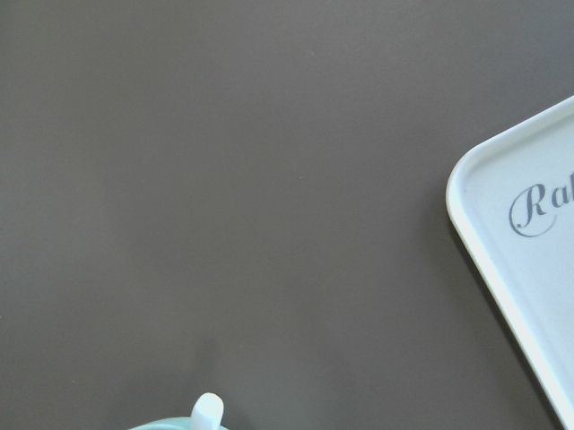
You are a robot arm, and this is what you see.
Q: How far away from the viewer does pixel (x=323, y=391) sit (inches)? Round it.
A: 11 in.
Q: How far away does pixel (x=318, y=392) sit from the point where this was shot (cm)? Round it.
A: 28 cm.
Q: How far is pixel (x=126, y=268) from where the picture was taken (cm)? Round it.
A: 33 cm.
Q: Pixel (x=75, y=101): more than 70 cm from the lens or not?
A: No.
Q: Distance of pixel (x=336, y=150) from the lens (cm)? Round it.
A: 28 cm.
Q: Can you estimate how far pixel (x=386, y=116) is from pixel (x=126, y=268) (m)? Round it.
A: 0.23 m.
